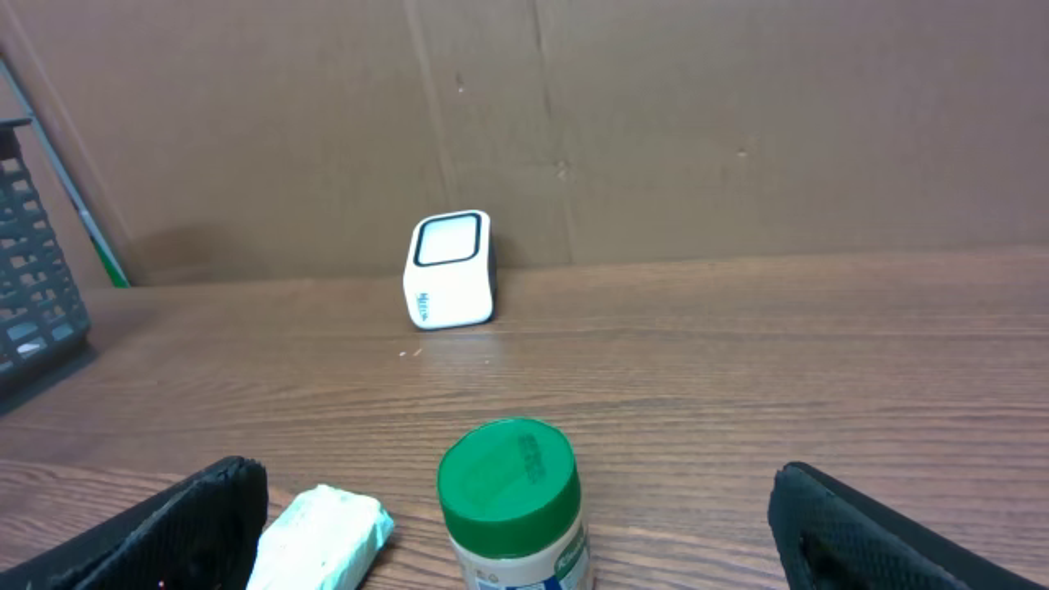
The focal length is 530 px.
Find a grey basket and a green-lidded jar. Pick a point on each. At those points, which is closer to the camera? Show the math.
Grey basket: pixel (45, 322), depth ≈ 58.7 cm
Green-lidded jar: pixel (508, 474), depth ≈ 24.1 cm
Depths: 24.1 < 58.7
Answer: green-lidded jar
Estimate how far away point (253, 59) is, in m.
0.66
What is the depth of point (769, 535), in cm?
28.0
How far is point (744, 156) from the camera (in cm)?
54.0
